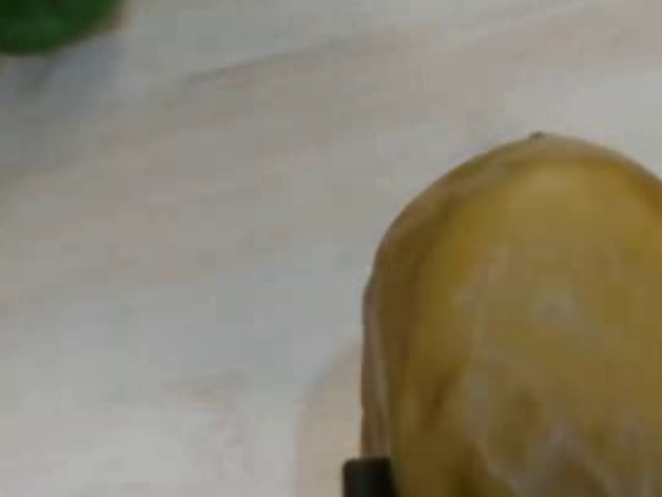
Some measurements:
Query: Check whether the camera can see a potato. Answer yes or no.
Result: Yes.
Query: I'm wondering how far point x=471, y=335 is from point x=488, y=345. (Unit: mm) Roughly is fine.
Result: 2 mm.
